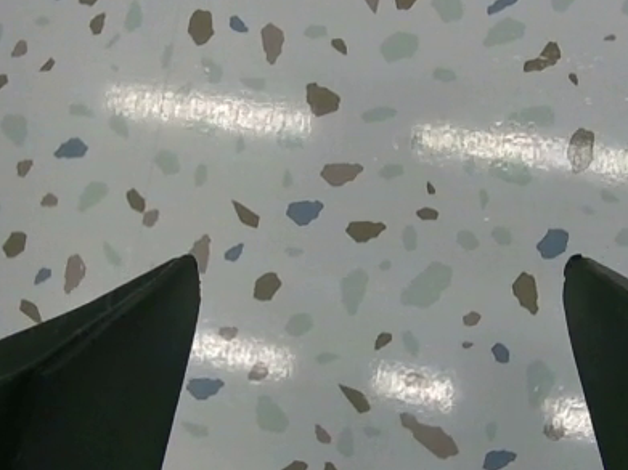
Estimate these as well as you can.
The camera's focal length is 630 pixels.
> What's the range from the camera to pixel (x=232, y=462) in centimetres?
32.7 cm
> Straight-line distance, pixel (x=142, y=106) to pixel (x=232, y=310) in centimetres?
11.8 cm
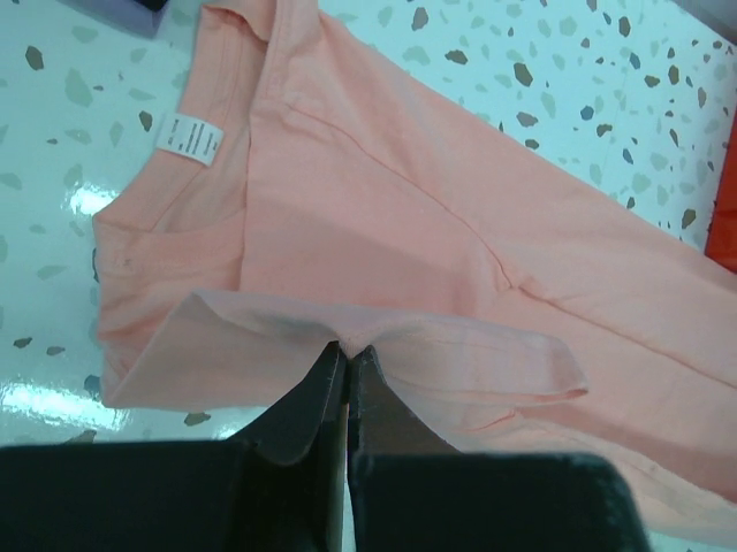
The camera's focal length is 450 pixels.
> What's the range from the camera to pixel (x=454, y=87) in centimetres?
34.8 cm
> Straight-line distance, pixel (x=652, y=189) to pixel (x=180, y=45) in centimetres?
40.8 cm
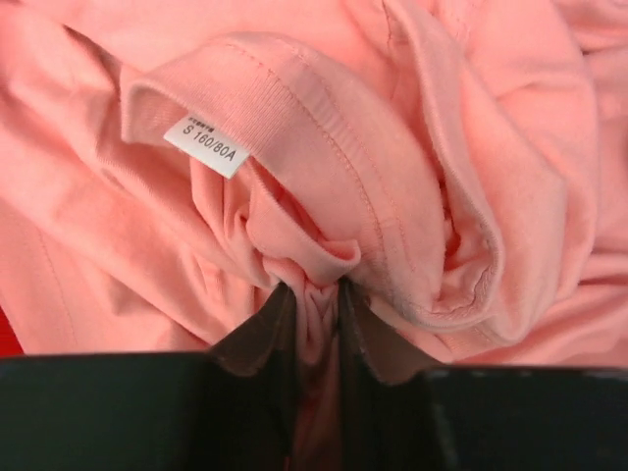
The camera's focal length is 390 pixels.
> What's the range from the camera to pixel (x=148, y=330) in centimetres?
15.6 cm
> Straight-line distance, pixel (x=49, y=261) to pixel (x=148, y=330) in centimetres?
5.3 cm
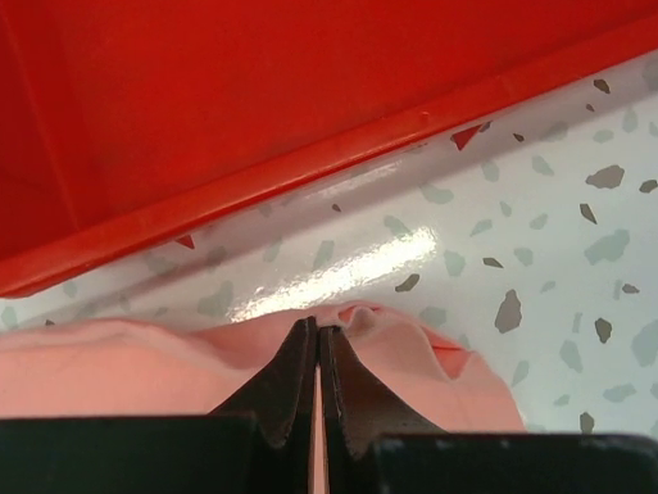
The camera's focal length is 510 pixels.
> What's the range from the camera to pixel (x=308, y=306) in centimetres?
25.8 cm
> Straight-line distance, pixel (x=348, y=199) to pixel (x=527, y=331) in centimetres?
11.4 cm
